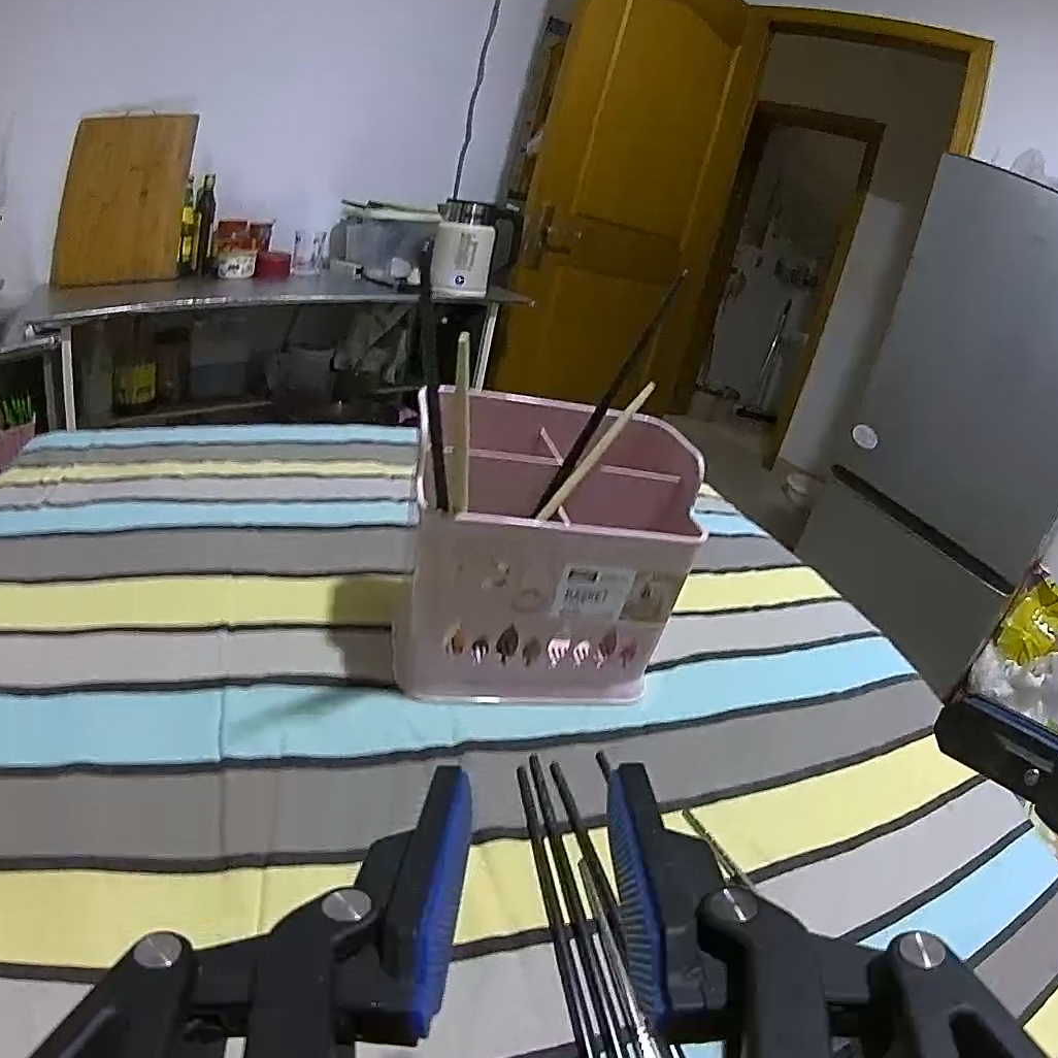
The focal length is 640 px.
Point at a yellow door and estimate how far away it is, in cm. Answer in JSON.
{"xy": [628, 191], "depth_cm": 152.5}
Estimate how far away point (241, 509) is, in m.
0.432
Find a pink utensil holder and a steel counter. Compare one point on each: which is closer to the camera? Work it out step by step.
Pink utensil holder: at (546, 572), depth ~ 30.0 cm
Steel counter: at (277, 299), depth ~ 107.7 cm
Comparison: 30.0 < 107.7
Closer: pink utensil holder
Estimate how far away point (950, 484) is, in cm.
103.0
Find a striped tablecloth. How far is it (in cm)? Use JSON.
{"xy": [133, 655], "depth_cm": 29.6}
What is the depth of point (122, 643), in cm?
30.0
